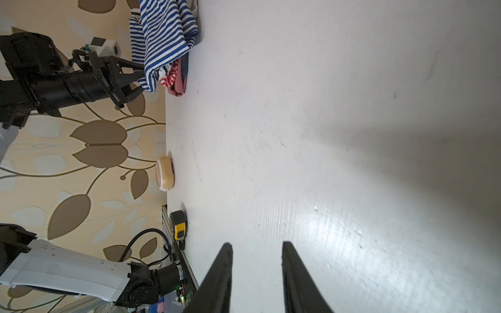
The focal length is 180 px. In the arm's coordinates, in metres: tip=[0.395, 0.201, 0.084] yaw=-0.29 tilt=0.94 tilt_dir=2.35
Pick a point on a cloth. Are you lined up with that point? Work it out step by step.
Cloth: at (162, 24)
Spot straight below the gripper: (325, 217)
Offset right in the picture ≈ -0.311 m
Offset up in the picture ≈ 0.266 m
Picture right, in the arm's axes = (cos(yaw), sin(yaw)) = (cos(-0.29), sin(-0.29)) = (0.958, -0.286)
Picture up, in the arm's axes = (-sin(yaw), cos(yaw)) = (0.286, 0.958)
Move = offset right · picture right + offset up · picture up = -0.311 · (0.958, -0.286) + 0.266 · (0.286, 0.958) = (-0.222, 0.344) m
Target = tip + move = (0.395, 0.201) + (-0.222, 0.344) = (0.173, 0.545) m
Length of the move = √((-0.222)² + 0.344²) = 0.409 m
Lined up (within 0.02 m)? 0.409 ≥ 0.02, so no
